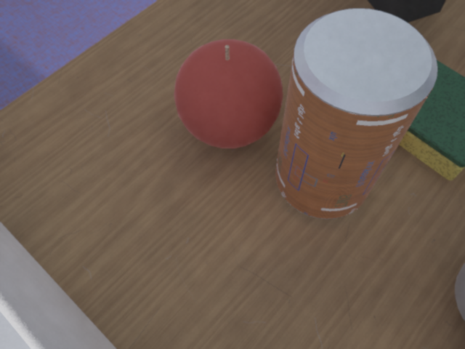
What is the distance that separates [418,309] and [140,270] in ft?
0.57

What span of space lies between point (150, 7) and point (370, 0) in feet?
0.66

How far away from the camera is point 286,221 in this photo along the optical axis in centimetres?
28.6

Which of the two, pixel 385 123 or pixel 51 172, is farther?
pixel 51 172

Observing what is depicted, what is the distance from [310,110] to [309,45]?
30 millimetres

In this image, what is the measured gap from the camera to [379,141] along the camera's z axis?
20.3 cm

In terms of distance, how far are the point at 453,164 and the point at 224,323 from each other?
0.18 m

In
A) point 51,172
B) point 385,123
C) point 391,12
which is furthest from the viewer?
point 391,12

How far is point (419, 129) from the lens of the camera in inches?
11.47

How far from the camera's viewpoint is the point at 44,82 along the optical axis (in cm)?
34.8

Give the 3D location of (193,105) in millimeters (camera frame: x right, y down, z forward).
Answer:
(-25, -43, 268)

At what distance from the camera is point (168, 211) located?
0.955ft

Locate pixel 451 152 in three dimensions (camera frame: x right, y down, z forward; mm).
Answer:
(146, -15, 282)

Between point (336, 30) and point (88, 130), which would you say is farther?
point (88, 130)

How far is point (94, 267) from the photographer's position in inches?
10.72

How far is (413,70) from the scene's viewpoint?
0.621ft

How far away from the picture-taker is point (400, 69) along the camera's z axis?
7.47 inches
